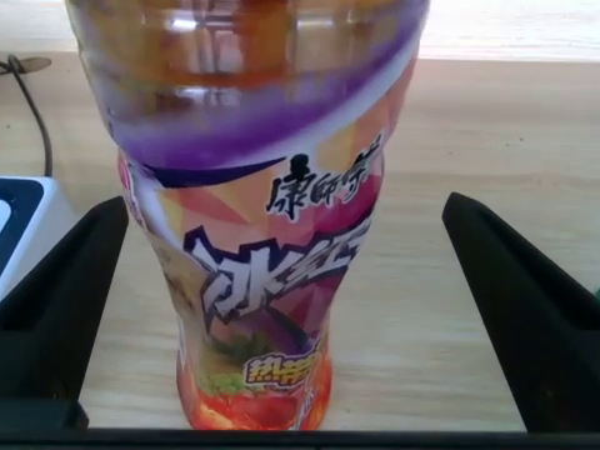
**Question:** The iced tea bottle at pixel (260, 250) is how far from the camera? I need it in cm. Round it.
**Answer:** Estimated at 7cm.

**Question:** How much depth separates the spot at (424, 288) from the spot at (463, 100)? I need it in cm. Round it.
**Answer:** That's about 17cm.

**Question:** How far is the spot at (471, 95) from where the picture was taken? I need it in cm. Round it.
**Answer:** 42cm from the camera.

**Question:** Find the distance between the spot at (241, 383) and the iced tea bottle at pixel (260, 250). I need it in cm. Round it.
**Answer:** I'd say 7cm.

**Question:** Less than 6.7cm between the lens and the spot at (490, 284)?
**Answer:** nope

**Question:** Can you measure the spot at (433, 294) to the spot at (471, 95)? I need it in cm. Round it.
**Answer:** About 26cm.

